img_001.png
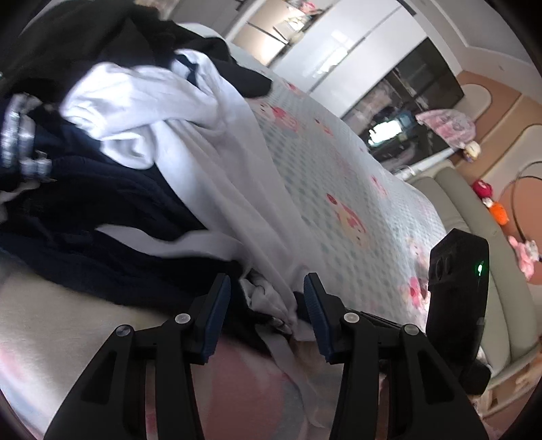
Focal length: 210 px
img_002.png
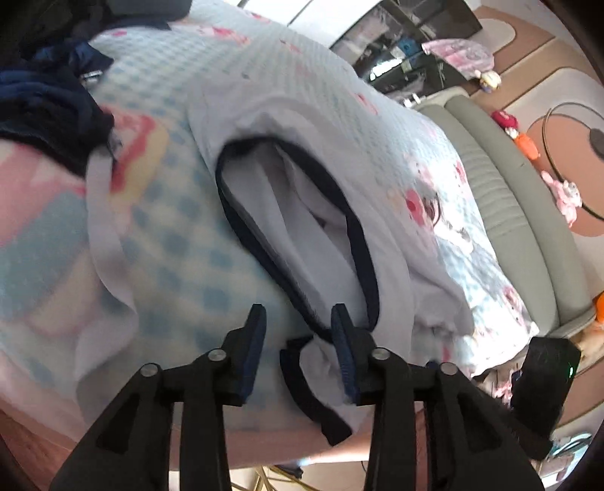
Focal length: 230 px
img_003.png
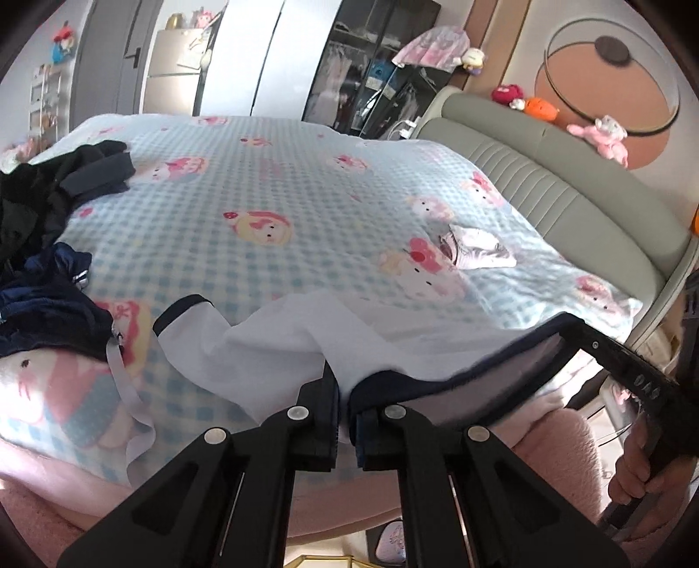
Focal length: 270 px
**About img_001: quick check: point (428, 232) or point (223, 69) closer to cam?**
Point (223, 69).

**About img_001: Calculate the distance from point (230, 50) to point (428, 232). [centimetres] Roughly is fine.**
123 centimeters.

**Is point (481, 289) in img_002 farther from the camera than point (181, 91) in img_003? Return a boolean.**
False

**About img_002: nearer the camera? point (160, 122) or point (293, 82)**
Point (160, 122).

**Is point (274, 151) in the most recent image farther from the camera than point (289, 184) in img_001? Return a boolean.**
True

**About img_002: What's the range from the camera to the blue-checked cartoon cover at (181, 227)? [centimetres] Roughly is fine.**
13 centimeters.

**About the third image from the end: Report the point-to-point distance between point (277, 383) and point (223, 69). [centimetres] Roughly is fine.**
44 centimeters.

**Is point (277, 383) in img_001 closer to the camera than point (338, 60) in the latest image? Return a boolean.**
True

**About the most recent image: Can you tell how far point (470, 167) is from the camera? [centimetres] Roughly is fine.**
91 centimeters.

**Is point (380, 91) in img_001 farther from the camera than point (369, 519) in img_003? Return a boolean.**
True

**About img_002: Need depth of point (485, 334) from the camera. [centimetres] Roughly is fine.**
38 centimeters.

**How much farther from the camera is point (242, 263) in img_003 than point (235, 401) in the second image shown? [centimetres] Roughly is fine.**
30 centimeters.

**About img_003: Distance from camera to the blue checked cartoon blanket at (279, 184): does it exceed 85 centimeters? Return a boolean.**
False

